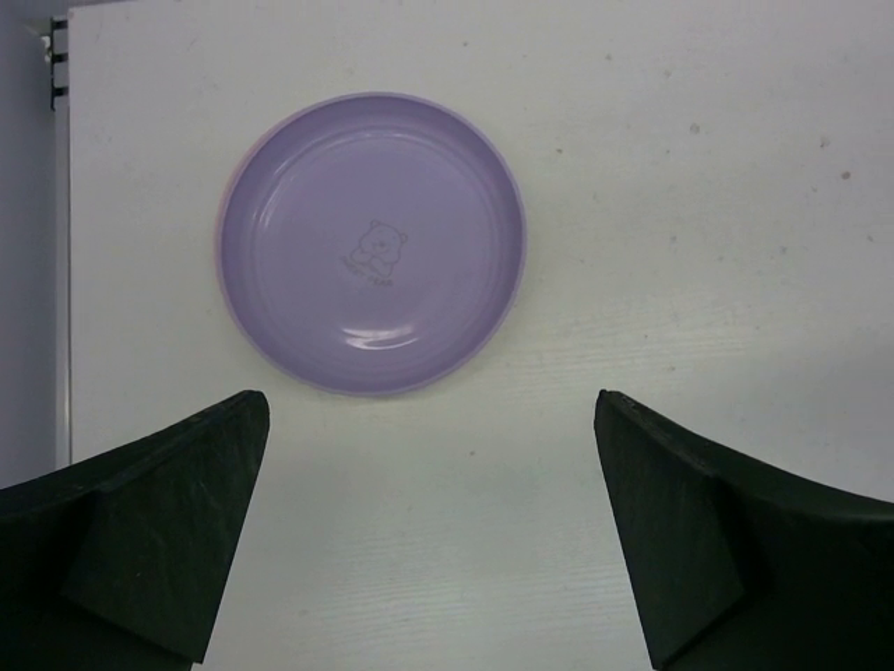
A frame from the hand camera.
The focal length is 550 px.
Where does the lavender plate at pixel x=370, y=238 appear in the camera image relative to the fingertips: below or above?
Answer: Above.
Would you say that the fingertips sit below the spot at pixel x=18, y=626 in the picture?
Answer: Nope.
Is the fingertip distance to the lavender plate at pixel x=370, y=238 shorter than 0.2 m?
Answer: Nope.
